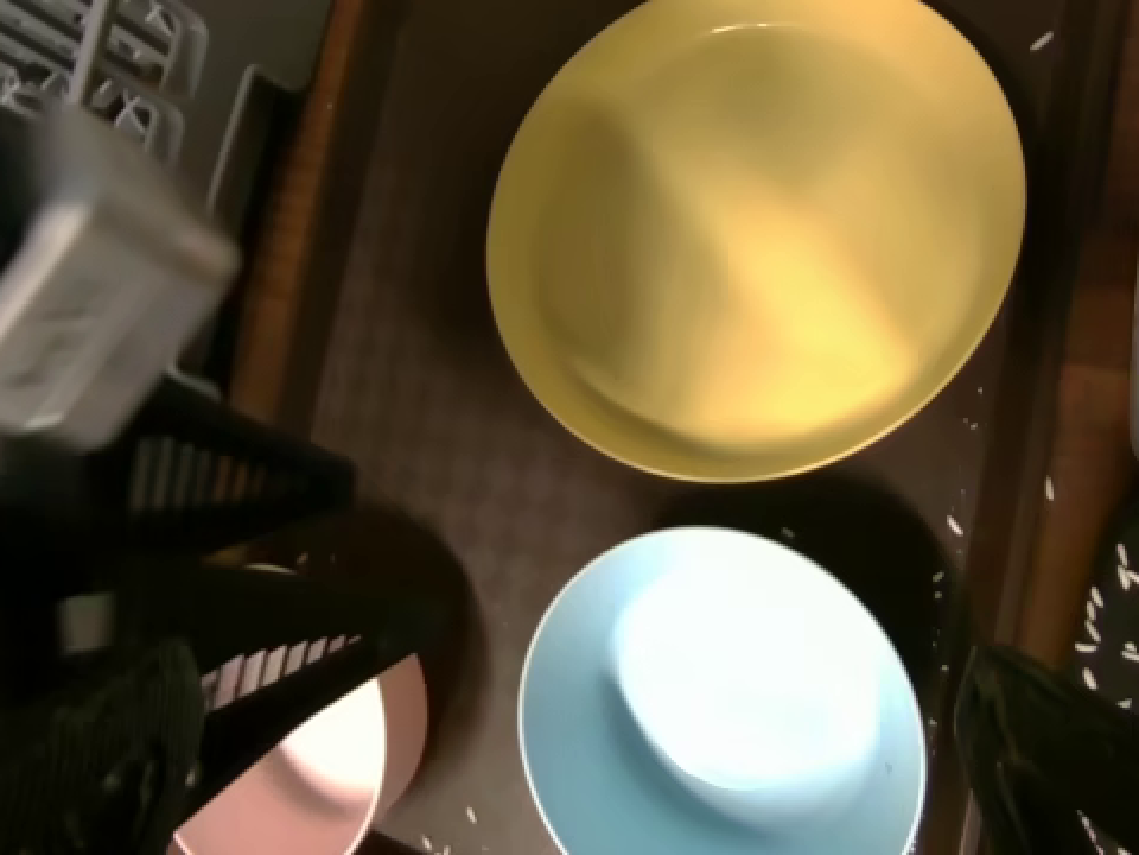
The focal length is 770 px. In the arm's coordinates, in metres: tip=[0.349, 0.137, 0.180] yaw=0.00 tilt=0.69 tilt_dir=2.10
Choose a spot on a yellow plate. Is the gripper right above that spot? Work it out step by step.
Yellow plate: pixel (758, 226)
Going straight down, the gripper lands at: (779, 605)
Offset right in the picture ≈ -0.003 m
Offset up in the picture ≈ 0.134 m
Picture right, in the arm's axes = (cos(yaw), sin(yaw)) = (cos(0.00), sin(0.00)) = (1.000, 0.000)
Picture up, in the arm's axes = (-sin(yaw), cos(yaw)) = (0.000, 1.000)
Move = offset right × picture right + offset up × picture up = -0.003 × (1.000, 0.000) + 0.134 × (0.000, 1.000) = (-0.003, 0.134) m
Target = tip + move = (0.349, 0.137) + (-0.003, 0.134) = (0.346, 0.271) m
Length of the move = √((-0.003)² + 0.134²) = 0.134 m
Lined up (within 0.02 m)? 0.134 ≥ 0.02, so no
